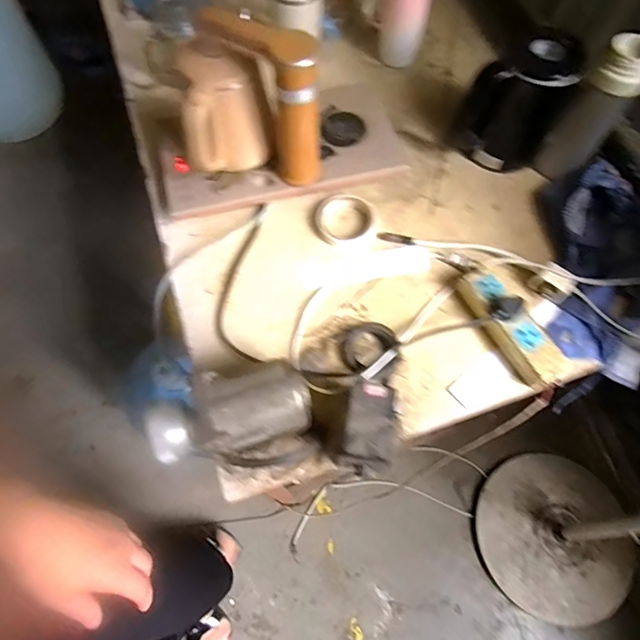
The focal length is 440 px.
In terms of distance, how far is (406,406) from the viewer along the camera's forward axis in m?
0.577

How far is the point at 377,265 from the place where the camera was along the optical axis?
657 millimetres

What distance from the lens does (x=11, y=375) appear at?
133.4 cm

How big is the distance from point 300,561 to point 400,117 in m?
1.062

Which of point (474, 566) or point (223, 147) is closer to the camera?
point (223, 147)

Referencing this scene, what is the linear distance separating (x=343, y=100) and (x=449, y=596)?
1152 mm

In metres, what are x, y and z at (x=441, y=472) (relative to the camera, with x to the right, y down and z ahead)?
(0.332, 0.417, 1.200)

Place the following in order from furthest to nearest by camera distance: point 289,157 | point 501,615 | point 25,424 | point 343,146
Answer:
1. point 25,424
2. point 501,615
3. point 343,146
4. point 289,157

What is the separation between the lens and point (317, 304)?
63.1 cm

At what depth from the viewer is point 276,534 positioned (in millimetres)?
1156

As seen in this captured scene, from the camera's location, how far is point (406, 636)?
3.499 feet

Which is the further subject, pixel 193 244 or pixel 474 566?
pixel 474 566

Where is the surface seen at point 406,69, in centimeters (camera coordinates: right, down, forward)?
(16.1, -46.3, 81.2)

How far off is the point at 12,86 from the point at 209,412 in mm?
1754

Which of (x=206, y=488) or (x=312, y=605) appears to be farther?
(x=206, y=488)

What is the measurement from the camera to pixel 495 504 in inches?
45.64

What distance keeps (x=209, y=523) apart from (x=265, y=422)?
0.847 metres

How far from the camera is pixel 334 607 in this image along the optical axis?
1.089 m

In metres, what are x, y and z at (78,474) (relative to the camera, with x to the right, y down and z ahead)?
(-0.680, 0.435, 1.236)

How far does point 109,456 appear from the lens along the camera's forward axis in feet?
4.145

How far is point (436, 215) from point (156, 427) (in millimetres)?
510

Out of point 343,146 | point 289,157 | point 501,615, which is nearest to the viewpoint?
point 289,157

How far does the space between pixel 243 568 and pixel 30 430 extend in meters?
0.729
